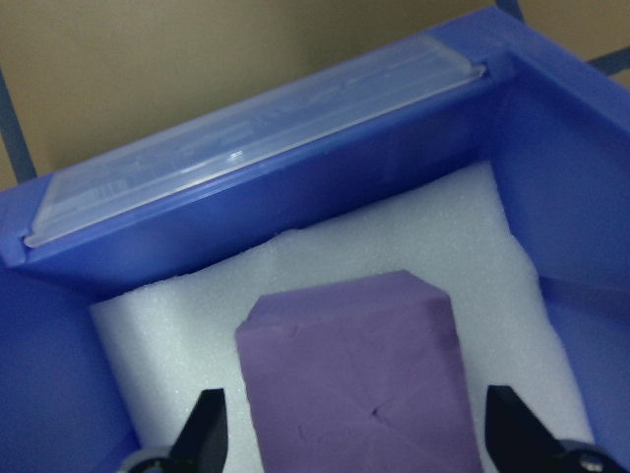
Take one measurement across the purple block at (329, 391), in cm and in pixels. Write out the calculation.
True size ≈ 5.7 cm
Edge pixels: (250, 406), (463, 367)
Apparent size = sqrt((463 - 250)^2 + (406 - 367)^2) = 217 px
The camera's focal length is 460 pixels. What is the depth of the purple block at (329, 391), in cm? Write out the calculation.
Distance = focal length * true size / apparent size = 460 * 5.7 / 217 = 12.1 cm
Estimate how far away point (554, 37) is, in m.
0.215
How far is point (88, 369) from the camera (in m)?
0.167
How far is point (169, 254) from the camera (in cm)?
16.9
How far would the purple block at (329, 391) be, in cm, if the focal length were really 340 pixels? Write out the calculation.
Distance = focal length * true size / apparent size = 340 * 5.7 / 217 = 8.9 cm
